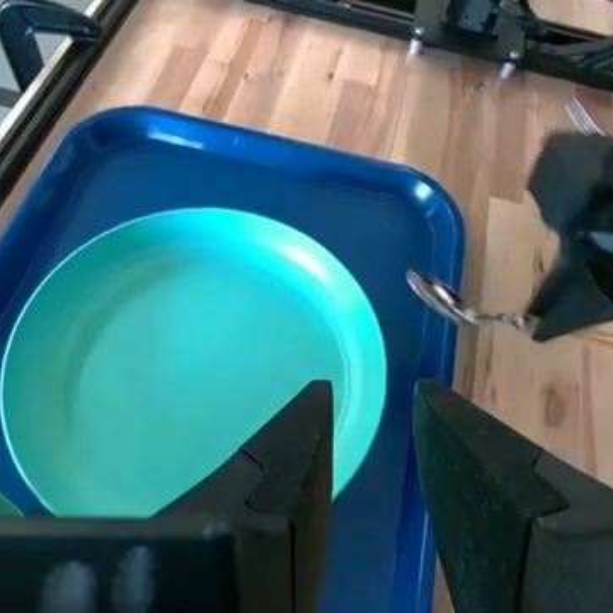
- From the jaws, how far left or right is the mint-green plate at 201,312? Give it in millimeters. Return JSON. Positive means right.
- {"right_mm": -109}
- Looking at this photo, what's the depth of the mint-green plate at 201,312? Give it in millimeters. Return JSON.
- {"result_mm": 422}
